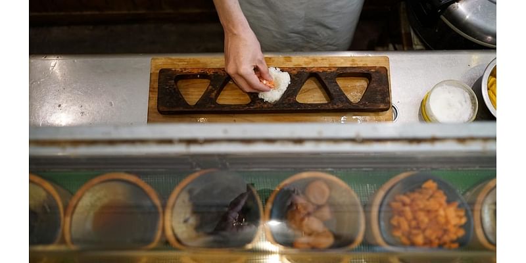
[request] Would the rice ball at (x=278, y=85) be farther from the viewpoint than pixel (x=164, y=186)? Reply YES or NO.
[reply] YES.
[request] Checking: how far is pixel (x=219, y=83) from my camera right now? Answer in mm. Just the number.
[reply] 904
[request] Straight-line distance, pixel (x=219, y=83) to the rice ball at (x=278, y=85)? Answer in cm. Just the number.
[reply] 11.4
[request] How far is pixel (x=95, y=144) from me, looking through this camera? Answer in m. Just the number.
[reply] 0.593
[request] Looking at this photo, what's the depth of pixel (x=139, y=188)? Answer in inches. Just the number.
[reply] 24.8
